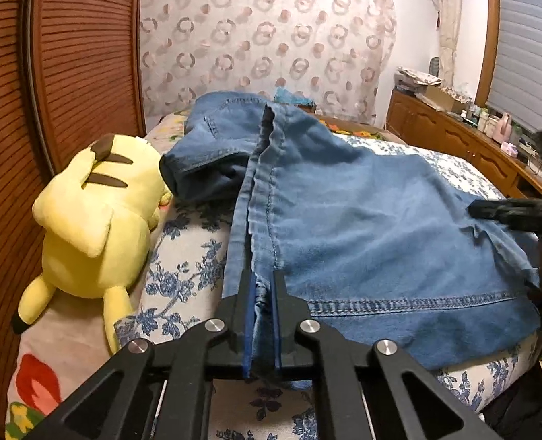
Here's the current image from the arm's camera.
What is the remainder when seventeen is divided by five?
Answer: The remainder is two.
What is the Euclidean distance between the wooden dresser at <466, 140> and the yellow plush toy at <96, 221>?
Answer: Just about 73.7 inches.
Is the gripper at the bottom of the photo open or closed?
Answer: The gripper appears to be nearly closed, with its two jaws close together on the fabric.
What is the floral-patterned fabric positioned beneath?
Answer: The blue denim garment
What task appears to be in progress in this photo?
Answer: Folding or arranging a denim garment
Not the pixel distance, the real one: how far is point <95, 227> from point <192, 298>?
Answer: The distance is about 10.0 inches.
